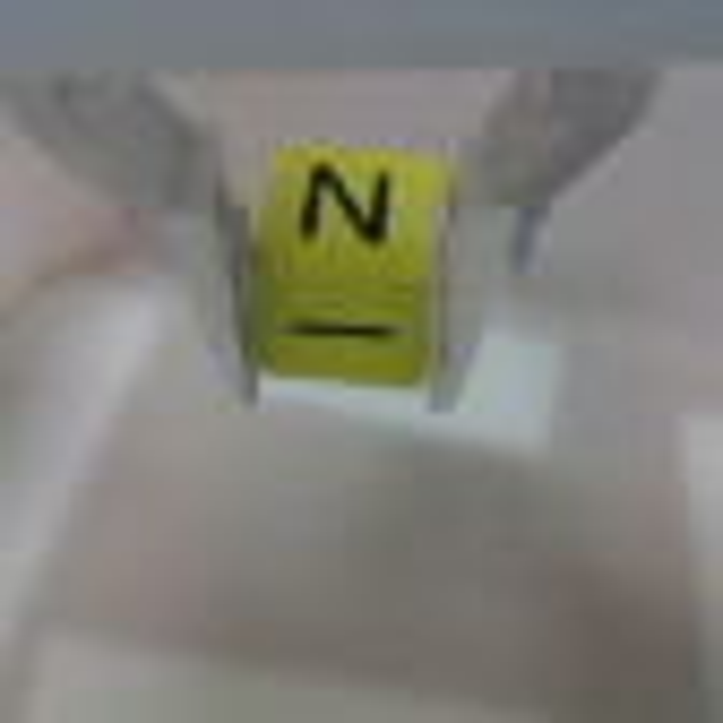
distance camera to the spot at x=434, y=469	243 mm
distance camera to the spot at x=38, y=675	194 mm
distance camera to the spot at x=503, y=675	205 mm
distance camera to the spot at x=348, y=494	235 mm
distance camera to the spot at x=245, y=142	288 mm
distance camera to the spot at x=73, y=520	222 mm
